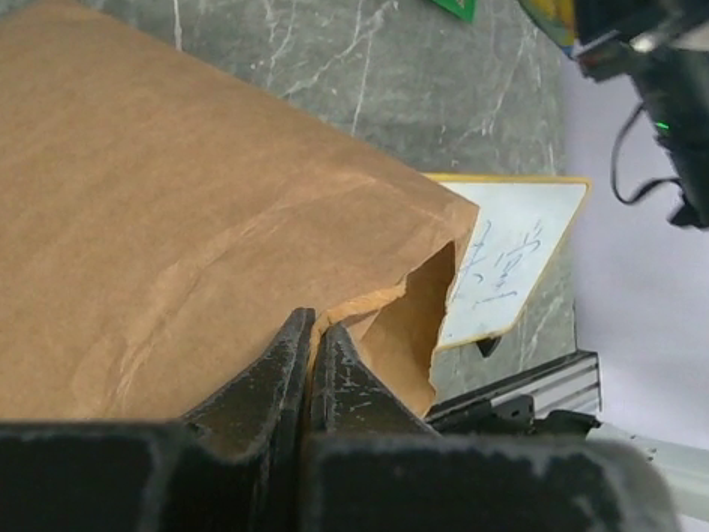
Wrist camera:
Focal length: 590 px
Q: Does the spot at (703, 2) fall at a range of less than 110 millimetres from the camera? True or false?
A: False
Q: Now determine: the spot at (298, 14) or the spot at (494, 87), which is farther from the camera?
A: spot at (494, 87)
Q: Where along the depth axis is the spot at (499, 134), counting from the camera in mm? Leave out the unit.
A: 765
Q: How far back is the spot at (636, 350) relative to the spot at (371, 208), as seen by the camera in mm? Leave out the unit.
A: 698
Q: Camera distance of the spot at (600, 239) in mm? Leave out the unit.
A: 899
